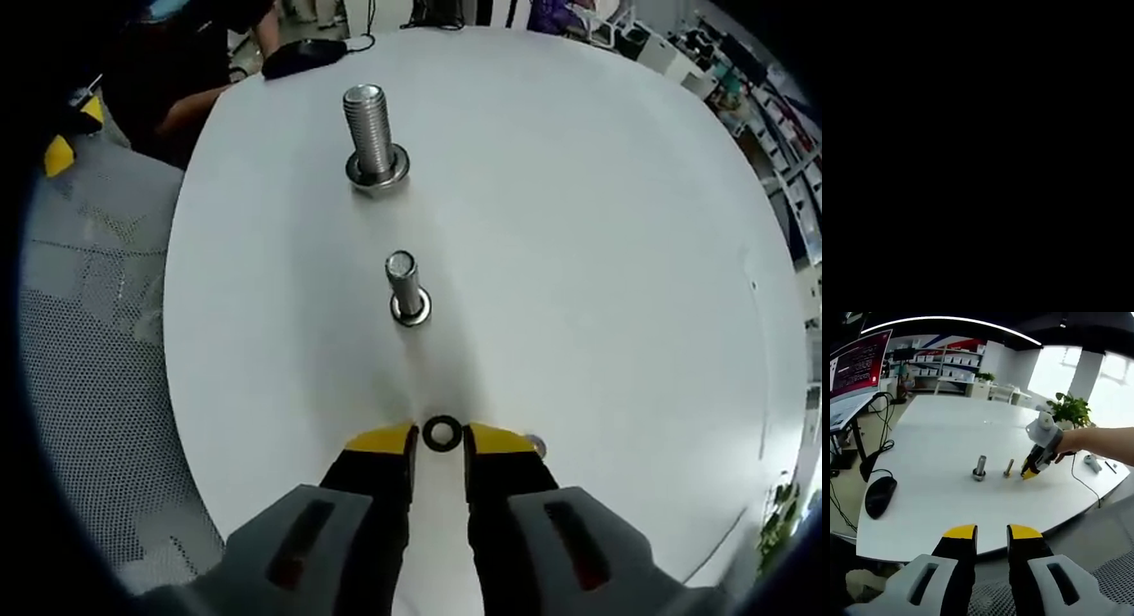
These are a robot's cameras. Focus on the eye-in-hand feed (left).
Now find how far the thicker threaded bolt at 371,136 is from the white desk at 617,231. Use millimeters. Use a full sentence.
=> The thicker threaded bolt at 371,136 lies at a distance from the white desk at 617,231 of about 168 millimeters.
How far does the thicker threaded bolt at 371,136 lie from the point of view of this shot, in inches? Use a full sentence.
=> Measured from the camera, the thicker threaded bolt at 371,136 is 4.3 inches away.
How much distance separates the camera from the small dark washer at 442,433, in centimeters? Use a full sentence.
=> The distance between the lens and the small dark washer at 442,433 is 12.6 centimeters.
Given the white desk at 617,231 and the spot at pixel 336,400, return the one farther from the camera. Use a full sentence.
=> In this photo, of the white desk at 617,231 and the spot at pixel 336,400, the more distant one is the white desk at 617,231.
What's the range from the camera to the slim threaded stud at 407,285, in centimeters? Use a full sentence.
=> Seen from the camera, the slim threaded stud at 407,285 lies at a depth of 8.7 centimeters.
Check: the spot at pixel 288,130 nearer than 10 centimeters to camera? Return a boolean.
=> False
